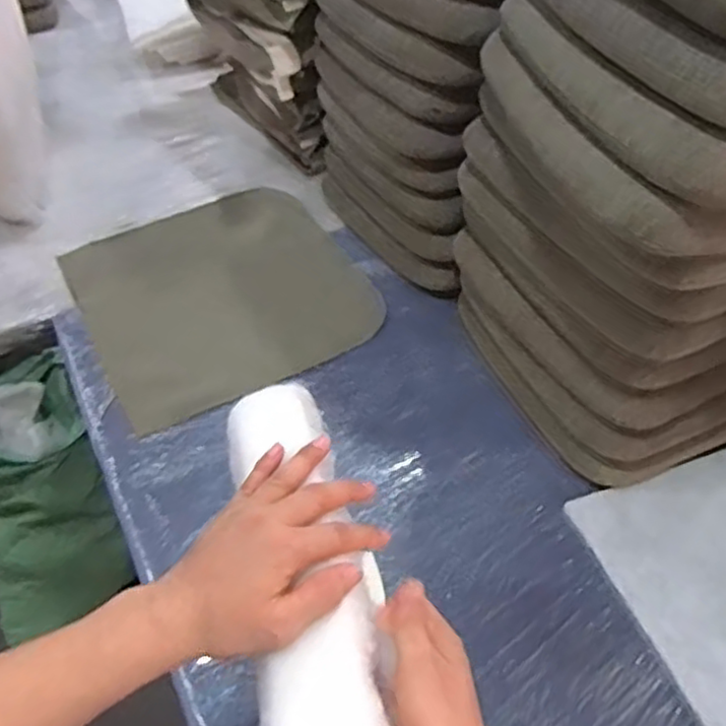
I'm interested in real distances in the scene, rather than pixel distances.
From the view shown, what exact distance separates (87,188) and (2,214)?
168mm

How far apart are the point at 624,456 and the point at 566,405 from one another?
0.11m

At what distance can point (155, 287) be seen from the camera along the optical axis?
1.30 meters

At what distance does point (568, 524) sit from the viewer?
975 millimetres

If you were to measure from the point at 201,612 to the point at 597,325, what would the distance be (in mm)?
615

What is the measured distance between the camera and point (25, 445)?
1.31 meters

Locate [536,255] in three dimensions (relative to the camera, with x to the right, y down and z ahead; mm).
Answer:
(239, -148, 952)

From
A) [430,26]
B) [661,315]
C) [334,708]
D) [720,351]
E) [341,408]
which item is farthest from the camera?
[341,408]

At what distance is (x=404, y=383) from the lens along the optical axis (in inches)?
44.95

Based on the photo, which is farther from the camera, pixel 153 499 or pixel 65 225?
pixel 65 225

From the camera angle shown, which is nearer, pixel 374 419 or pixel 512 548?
pixel 512 548

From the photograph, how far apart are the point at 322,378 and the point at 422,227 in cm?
31.2

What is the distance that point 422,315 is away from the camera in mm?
1250

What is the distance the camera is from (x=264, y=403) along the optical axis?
0.61 m

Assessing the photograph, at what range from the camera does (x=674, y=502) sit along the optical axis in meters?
1.00

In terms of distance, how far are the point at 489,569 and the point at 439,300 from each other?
0.52 m

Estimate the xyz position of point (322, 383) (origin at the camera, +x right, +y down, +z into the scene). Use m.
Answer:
(-0.064, 0.033, 1.143)

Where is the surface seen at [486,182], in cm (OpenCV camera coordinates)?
(18.0, -26.1, 100.3)

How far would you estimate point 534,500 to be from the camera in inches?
39.37

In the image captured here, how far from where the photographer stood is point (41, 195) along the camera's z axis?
147.1cm

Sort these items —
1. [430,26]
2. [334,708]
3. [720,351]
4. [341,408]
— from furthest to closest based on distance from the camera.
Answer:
[341,408], [430,26], [720,351], [334,708]

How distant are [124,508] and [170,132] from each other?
101.4cm

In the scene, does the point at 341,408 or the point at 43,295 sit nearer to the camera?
the point at 341,408
